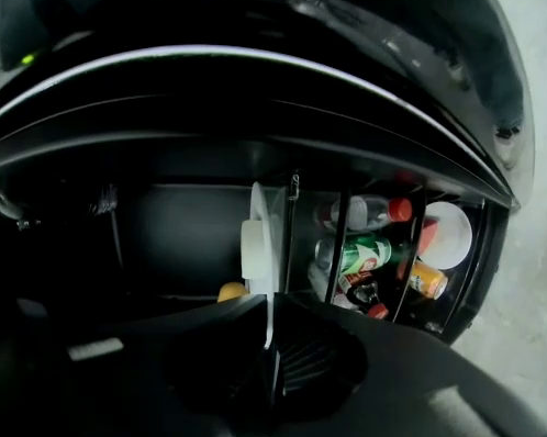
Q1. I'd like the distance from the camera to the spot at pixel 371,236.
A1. 24.1 centimeters.

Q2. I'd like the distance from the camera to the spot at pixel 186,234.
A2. 34.5 centimeters.

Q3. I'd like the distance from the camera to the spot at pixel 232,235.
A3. 36.8 centimeters.

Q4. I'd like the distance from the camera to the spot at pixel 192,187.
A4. 33.0 centimeters.

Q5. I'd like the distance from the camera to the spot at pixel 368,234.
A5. 24.5 centimeters.

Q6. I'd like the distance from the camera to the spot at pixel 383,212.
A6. 22.1 centimeters.

